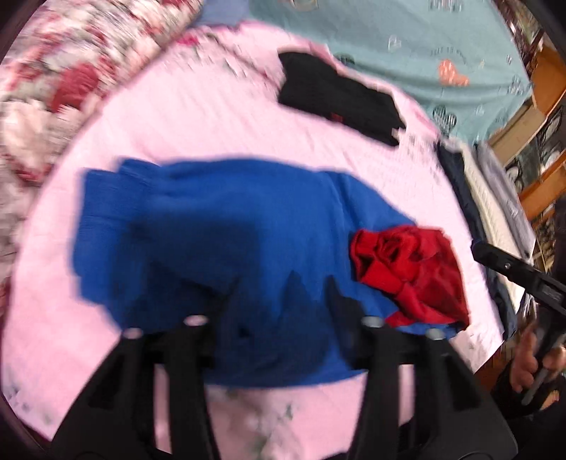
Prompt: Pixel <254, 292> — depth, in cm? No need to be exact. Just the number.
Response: 14

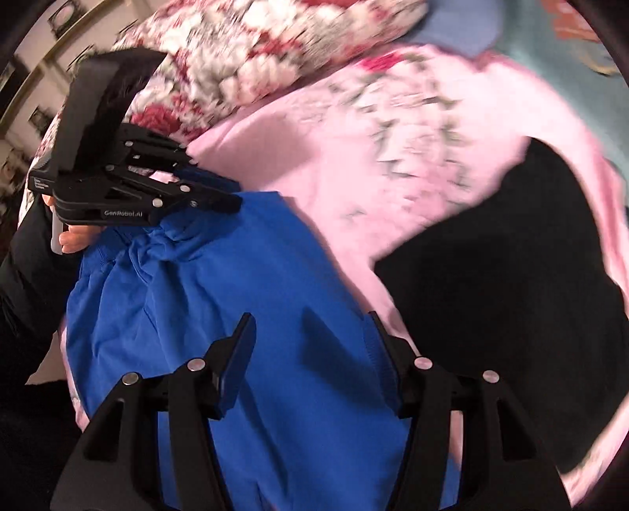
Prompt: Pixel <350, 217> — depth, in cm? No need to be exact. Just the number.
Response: 22

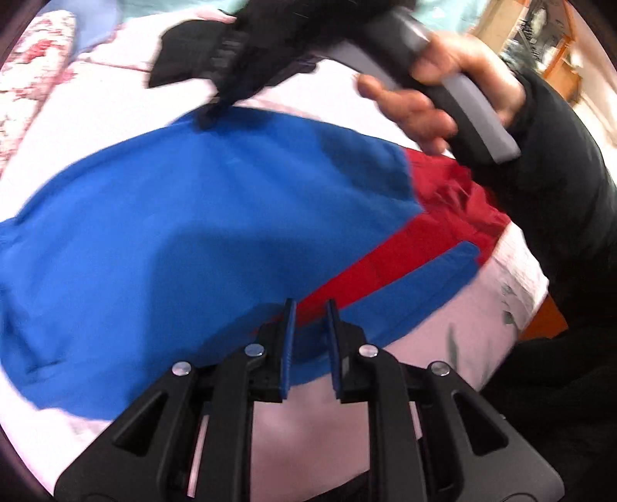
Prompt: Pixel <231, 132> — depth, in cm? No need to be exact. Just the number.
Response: 17

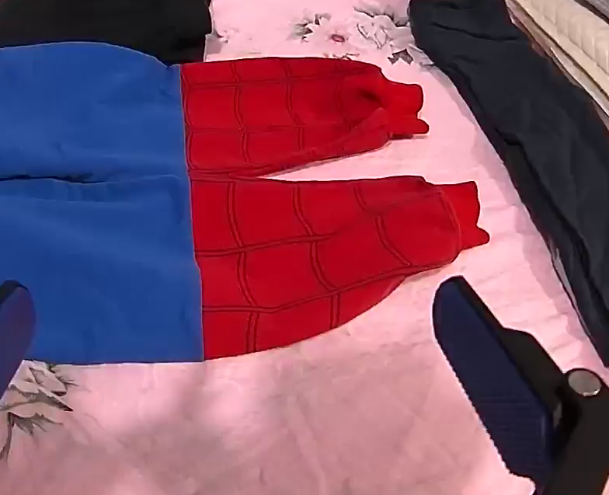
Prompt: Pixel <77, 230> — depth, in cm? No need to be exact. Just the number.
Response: 30

